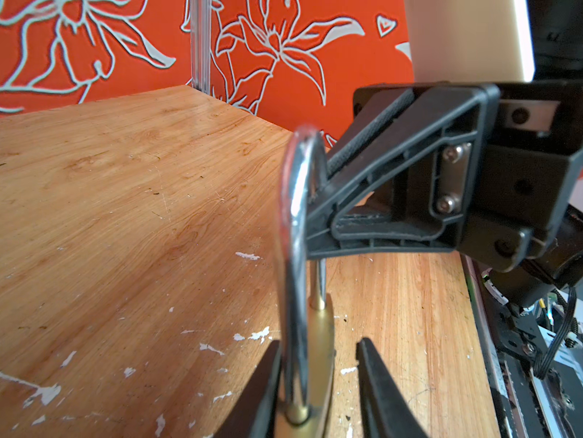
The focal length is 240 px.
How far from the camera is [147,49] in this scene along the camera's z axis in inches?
22.20

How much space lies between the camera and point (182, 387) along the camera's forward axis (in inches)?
7.97

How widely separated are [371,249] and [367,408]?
0.05 meters

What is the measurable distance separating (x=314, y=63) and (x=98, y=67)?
0.44 meters

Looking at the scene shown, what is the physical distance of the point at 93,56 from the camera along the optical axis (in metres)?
0.49

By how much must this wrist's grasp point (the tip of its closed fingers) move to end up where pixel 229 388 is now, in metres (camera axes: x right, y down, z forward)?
(-0.058, 0.078, 0.111)

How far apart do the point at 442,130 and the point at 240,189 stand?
34.0 cm

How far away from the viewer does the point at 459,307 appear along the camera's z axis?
12.14 inches

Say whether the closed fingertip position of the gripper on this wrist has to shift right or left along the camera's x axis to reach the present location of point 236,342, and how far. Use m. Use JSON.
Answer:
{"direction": "left", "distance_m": 0.058}

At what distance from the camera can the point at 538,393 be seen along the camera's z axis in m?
0.25

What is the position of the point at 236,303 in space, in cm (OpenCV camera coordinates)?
(-5.3, 7.9, 25.9)

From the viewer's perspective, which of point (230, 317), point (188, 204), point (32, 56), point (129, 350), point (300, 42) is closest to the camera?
point (129, 350)

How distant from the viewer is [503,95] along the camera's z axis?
88mm

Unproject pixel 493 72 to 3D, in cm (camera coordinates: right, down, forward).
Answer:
(8.3, -5.6, 9.0)

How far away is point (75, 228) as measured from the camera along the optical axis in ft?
0.94

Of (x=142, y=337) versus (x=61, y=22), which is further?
(x=61, y=22)

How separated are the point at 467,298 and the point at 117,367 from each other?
396mm

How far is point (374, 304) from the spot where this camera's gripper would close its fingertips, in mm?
218

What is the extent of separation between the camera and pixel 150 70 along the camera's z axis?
0.59 metres

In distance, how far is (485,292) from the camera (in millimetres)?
330

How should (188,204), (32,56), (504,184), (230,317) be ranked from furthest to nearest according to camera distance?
(32,56)
(188,204)
(230,317)
(504,184)

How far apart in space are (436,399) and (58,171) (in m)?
0.49

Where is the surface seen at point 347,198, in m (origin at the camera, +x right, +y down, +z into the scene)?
(0.020, -0.007, 0.084)

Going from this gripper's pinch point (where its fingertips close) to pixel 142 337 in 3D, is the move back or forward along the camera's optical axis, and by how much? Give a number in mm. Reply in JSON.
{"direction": "forward", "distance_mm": 127}

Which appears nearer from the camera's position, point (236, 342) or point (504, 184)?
point (504, 184)

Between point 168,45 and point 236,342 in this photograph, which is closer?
point 236,342

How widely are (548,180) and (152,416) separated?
0.26m
